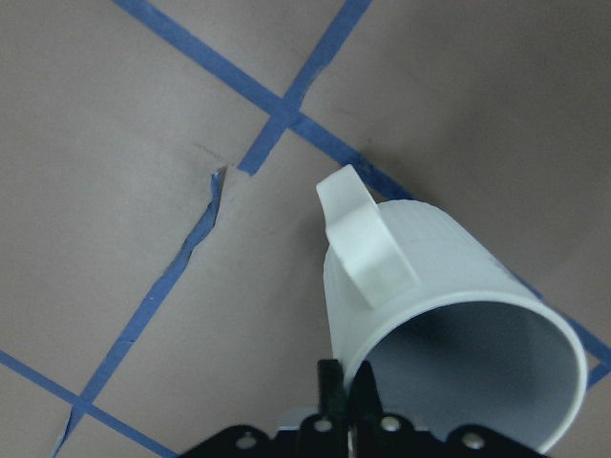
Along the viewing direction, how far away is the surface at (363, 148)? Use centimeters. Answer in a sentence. Its depth is about 23.8 centimeters.
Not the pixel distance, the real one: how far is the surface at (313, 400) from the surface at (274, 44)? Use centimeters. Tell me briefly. Estimated: 22.1 centimeters.
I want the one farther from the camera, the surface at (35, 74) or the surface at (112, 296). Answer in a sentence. The surface at (112, 296) is further away.
